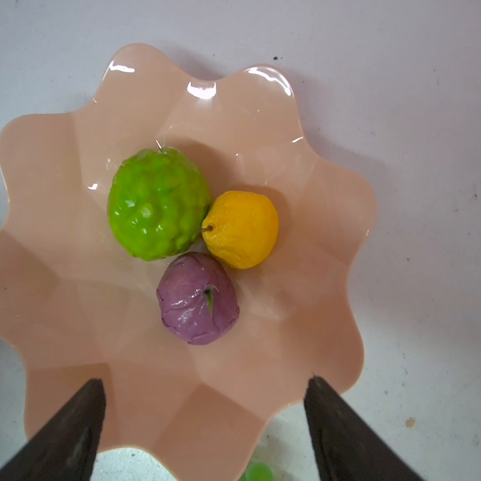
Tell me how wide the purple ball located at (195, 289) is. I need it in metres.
0.049m.

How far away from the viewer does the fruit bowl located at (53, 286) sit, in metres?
0.198m.

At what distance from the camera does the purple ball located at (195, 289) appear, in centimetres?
16.7cm.

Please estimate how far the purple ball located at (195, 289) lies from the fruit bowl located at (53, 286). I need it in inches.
4.3in.

